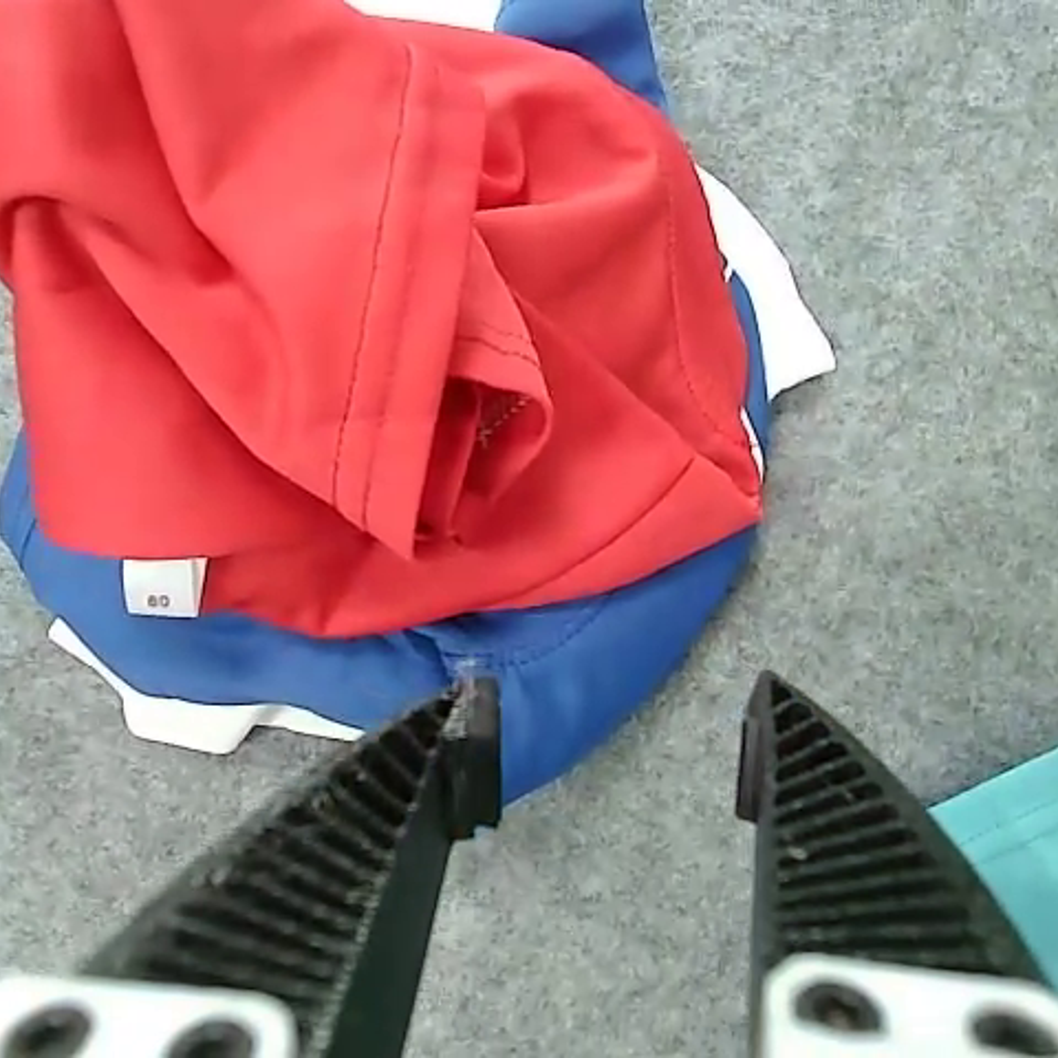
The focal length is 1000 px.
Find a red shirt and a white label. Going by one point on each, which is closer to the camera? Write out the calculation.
Red shirt: pixel (375, 331), depth: about 18.7 cm
White label: pixel (166, 585), depth: about 21.4 cm
Comparison: 18.7 < 21.4
Answer: red shirt
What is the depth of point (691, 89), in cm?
30.6
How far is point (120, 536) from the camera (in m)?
0.20
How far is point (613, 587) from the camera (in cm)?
26.0
